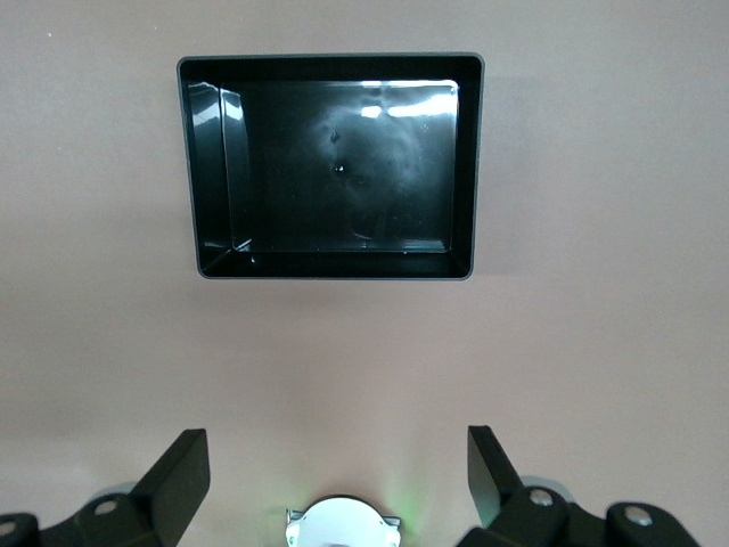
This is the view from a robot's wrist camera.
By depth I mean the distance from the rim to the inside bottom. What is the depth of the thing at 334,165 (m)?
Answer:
Around 0.08 m.
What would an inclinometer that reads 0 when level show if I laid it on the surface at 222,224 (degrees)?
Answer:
Around 84 degrees.
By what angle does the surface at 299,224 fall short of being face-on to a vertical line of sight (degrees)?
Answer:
Around 0 degrees.
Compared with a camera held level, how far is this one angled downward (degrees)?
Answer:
Around 74 degrees.
